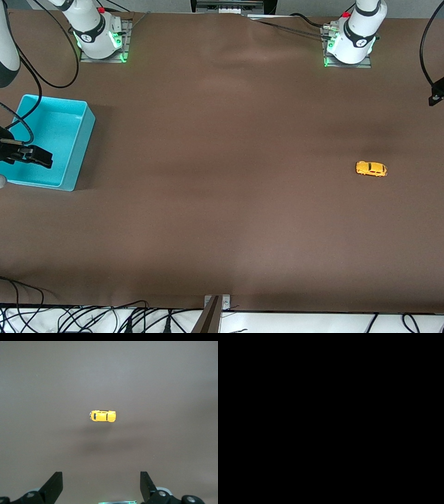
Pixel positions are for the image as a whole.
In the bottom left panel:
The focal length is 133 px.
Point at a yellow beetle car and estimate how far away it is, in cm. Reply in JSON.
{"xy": [102, 416], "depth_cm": 53.9}
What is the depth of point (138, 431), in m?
0.59
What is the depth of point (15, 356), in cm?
52.0
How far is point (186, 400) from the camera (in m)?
0.56
